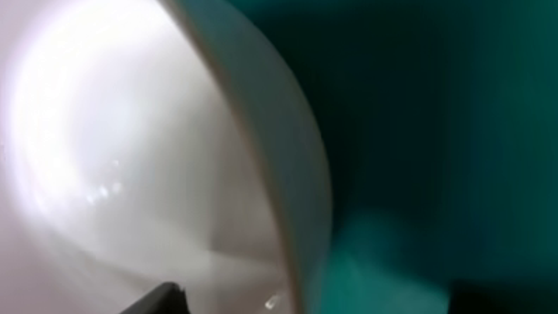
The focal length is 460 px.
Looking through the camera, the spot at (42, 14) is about 112 millimetres away.
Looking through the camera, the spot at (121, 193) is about 125 millimetres away.
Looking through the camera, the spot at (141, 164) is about 122 millimetres away.
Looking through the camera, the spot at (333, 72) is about 98 millimetres away.
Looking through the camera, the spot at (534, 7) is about 80 millimetres away.
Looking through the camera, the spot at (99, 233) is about 129 millimetres away.
